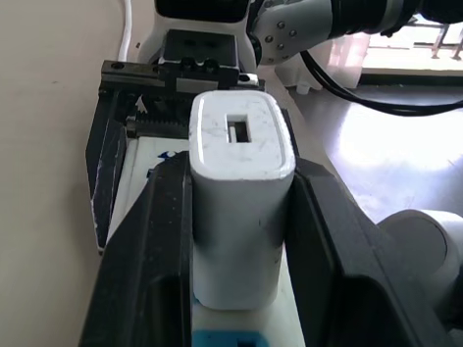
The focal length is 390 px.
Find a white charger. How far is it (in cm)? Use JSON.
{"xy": [240, 193], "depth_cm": 8.1}
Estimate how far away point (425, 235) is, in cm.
31.9
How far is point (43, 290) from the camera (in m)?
0.152
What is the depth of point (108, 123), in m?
0.171
